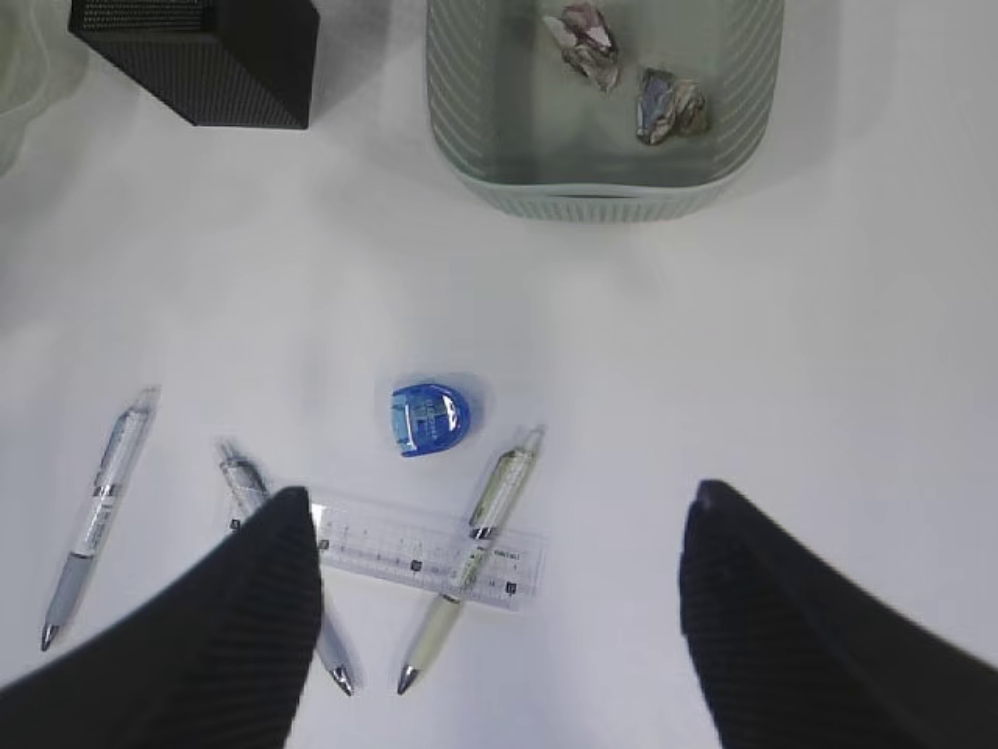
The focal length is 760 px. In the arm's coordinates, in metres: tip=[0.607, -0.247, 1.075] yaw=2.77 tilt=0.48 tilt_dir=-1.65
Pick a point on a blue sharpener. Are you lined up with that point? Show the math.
Blue sharpener: at (431, 414)
Where the gripper would land: (567, 411)
Offset right in the image ≈ -0.070 m
Offset up in the image ≈ 0.000 m
Image right, in the arm's axes = (cos(yaw), sin(yaw)) = (cos(2.77), sin(2.77)) = (-0.932, 0.363)
Image up, in the arm's axes = (-sin(yaw), cos(yaw)) = (-0.363, -0.932)
Move = offset right × image right + offset up × image up = -0.070 × (-0.932, 0.363) + 0.000 × (-0.363, -0.932) = (0.065, -0.025) m
Goal = tip + move = (0.607, -0.247) + (0.065, -0.025) = (0.672, -0.272) m
Distance to move = √(0.065² + (-0.025)²) = 0.070 m
Lined up (within 0.02 m)? 0.070 ≥ 0.02, so no
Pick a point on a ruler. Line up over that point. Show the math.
Ruler: at (403, 545)
Where the gripper would land: (567, 411)
Offset right in the image ≈ -0.087 m
Offset up in the image ≈ -0.071 m
Image right, in the arm's axes = (cos(yaw), sin(yaw)) = (cos(2.77), sin(2.77)) = (-0.932, 0.363)
Image up, in the arm's axes = (-sin(yaw), cos(yaw)) = (-0.363, -0.932)
Move = offset right × image right + offset up × image up = -0.087 × (-0.932, 0.363) + (-0.071) × (-0.363, -0.932) = (0.107, 0.035) m
Goal = tip + move = (0.607, -0.247) + (0.107, 0.035) = (0.714, -0.212) m
Distance to move = √(0.107² + 0.035²) = 0.113 m
Already lined up (within 0.02 m)? 0.113 ≥ 0.02, so no
